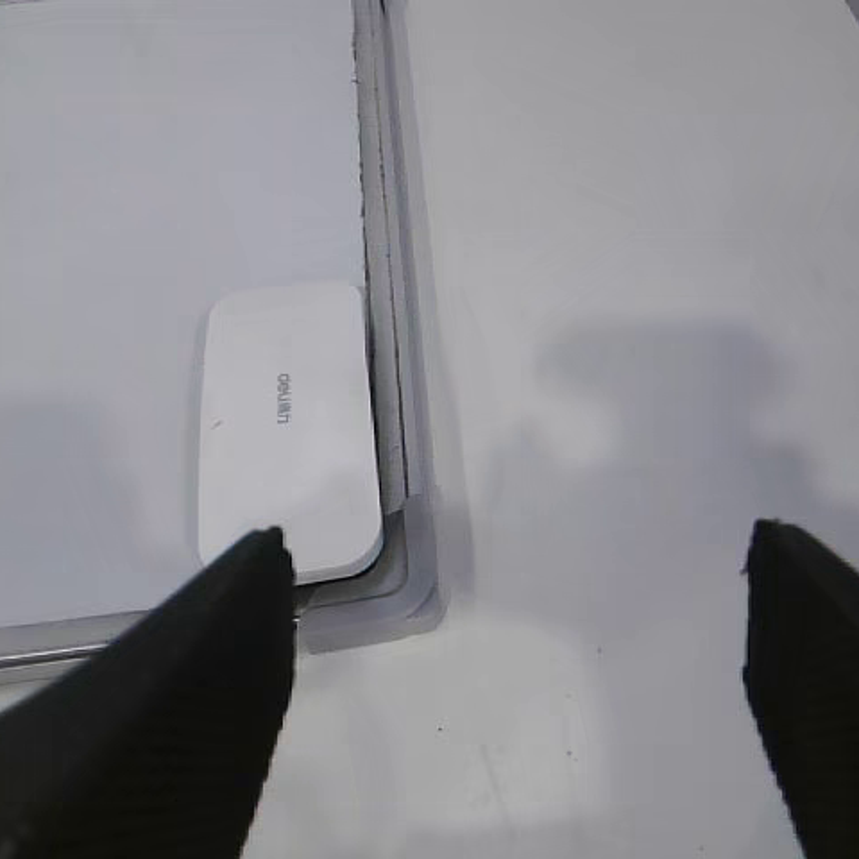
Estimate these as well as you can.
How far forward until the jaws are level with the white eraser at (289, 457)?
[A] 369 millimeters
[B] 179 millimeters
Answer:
[B] 179 millimeters
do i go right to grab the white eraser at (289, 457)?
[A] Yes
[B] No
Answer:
[B] No
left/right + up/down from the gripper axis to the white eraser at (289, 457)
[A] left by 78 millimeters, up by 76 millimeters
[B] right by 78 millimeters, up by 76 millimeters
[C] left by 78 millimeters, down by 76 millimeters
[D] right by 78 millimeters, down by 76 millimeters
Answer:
[C] left by 78 millimeters, down by 76 millimeters
